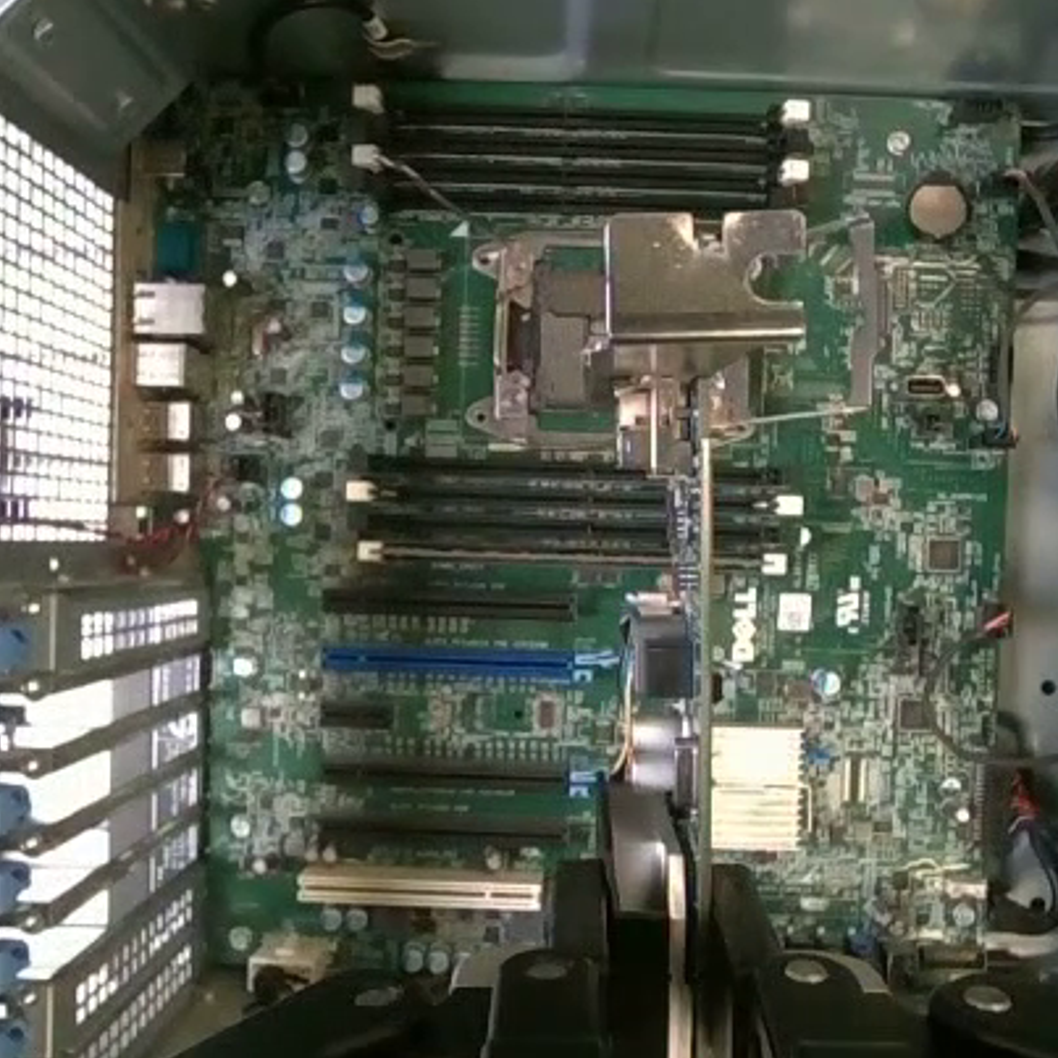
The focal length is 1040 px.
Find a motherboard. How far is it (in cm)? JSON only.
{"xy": [447, 492], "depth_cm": 36.6}
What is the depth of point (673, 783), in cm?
14.9
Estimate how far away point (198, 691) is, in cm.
36.6
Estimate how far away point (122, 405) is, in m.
0.339
